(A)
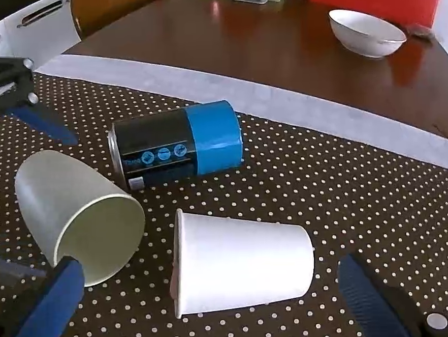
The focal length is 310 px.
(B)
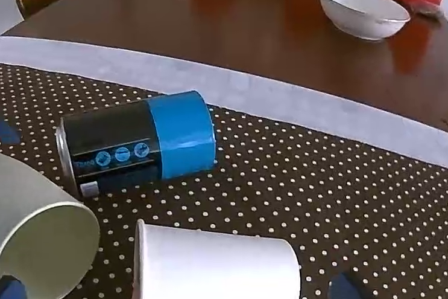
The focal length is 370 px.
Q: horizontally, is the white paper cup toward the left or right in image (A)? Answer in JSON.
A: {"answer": "left"}
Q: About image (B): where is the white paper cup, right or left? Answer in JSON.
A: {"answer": "left"}
